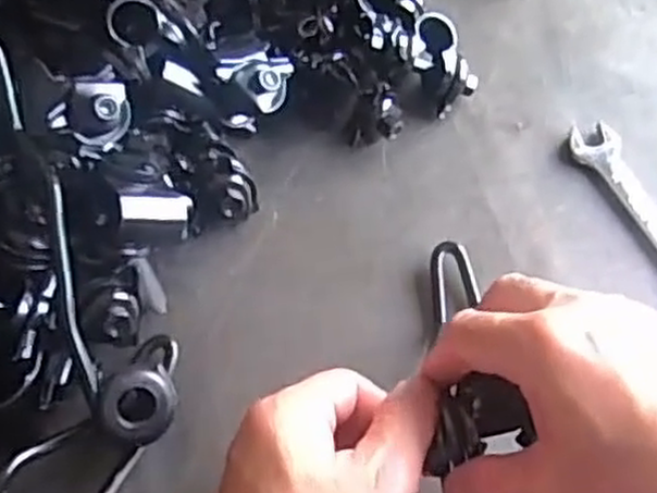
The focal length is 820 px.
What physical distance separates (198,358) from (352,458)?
13.6cm

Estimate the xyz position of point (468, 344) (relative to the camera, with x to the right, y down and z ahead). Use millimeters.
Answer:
(54, 37, 314)

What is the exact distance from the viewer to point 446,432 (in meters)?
0.335

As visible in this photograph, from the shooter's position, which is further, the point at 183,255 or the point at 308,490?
the point at 183,255

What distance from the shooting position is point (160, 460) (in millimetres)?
400

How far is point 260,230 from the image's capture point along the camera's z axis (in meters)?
0.455

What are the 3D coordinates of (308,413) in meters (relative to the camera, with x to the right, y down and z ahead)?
(-0.007, 0.063, 0.325)

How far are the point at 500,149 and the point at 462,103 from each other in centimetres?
3.8

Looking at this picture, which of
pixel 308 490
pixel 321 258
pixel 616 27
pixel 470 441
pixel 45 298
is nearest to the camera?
pixel 308 490

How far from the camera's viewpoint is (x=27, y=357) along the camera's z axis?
1.260ft

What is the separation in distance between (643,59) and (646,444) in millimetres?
311

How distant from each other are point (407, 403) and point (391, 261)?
0.123m

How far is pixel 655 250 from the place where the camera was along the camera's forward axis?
0.431 metres

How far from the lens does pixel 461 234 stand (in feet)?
1.465

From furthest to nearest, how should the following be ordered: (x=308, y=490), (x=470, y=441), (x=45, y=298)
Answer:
(x=45, y=298), (x=470, y=441), (x=308, y=490)

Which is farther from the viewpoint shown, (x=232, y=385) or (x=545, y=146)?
(x=545, y=146)

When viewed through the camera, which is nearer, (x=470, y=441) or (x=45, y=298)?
(x=470, y=441)

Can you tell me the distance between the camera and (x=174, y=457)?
0.401 metres

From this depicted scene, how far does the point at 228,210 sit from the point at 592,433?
0.213m

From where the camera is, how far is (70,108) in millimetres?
406

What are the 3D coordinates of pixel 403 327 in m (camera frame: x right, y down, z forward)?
(0.038, 0.040, 0.418)

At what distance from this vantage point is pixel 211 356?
42.0 centimetres

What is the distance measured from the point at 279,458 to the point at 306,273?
14.9 centimetres
